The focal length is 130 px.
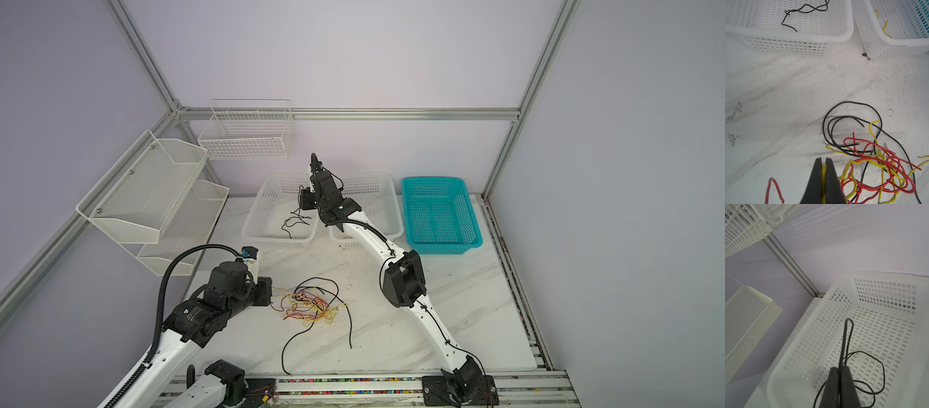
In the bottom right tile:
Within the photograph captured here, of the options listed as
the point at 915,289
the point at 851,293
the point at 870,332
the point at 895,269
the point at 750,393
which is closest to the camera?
the point at 915,289

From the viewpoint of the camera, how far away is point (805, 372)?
0.349 m

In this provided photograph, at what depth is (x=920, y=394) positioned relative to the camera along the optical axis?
8.82 inches

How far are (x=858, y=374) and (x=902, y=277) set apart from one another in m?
0.233

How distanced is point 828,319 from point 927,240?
0.915ft

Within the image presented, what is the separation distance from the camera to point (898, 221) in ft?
0.635

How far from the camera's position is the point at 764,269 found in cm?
46.4

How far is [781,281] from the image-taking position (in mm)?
514

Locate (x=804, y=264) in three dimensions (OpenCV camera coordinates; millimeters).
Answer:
(-82, -149, 488)

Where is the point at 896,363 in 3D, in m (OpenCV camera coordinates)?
(0.153, 0.117, 0.266)

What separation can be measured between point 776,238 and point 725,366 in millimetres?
379

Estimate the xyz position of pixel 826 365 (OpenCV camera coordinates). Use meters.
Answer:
(0.000, 0.155, 0.359)

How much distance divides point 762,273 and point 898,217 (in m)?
0.437

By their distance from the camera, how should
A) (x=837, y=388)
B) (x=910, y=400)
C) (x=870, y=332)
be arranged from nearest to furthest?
(x=837, y=388) → (x=910, y=400) → (x=870, y=332)

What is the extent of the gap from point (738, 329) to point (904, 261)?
0.482m

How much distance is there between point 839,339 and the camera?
38.0 centimetres

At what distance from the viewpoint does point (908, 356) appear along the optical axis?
0.260 m

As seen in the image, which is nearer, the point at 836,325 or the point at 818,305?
the point at 818,305

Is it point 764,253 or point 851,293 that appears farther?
point 764,253

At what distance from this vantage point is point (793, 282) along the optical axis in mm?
548

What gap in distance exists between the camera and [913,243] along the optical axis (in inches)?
8.11

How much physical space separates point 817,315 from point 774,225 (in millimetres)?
274

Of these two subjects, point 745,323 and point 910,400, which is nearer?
point 910,400
